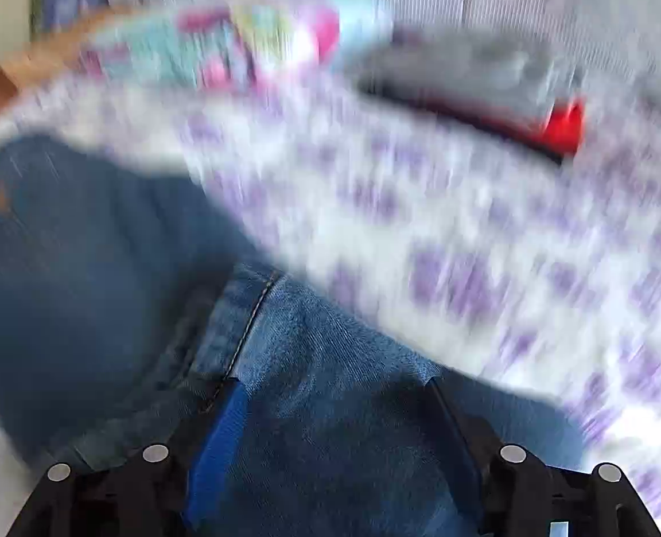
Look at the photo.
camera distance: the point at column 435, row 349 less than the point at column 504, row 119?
Yep
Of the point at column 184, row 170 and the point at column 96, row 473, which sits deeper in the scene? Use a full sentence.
Of the point at column 184, row 170 and the point at column 96, row 473, the one farther from the camera is the point at column 184, row 170.
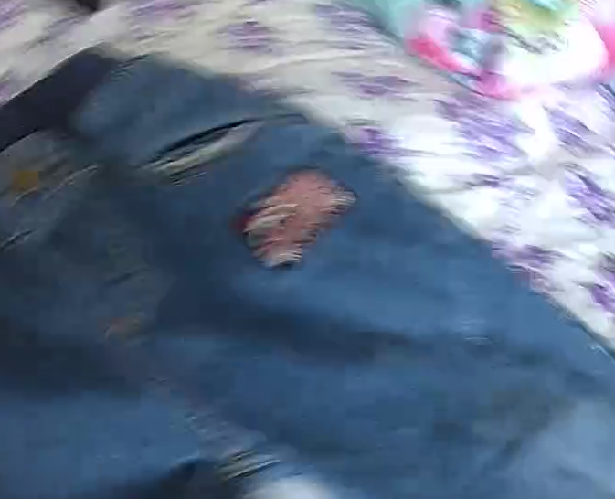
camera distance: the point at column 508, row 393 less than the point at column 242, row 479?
Nope
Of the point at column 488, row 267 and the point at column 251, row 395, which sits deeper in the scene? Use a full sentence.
Of the point at column 488, row 267 and the point at column 251, row 395, the one farther from the camera is the point at column 488, row 267.
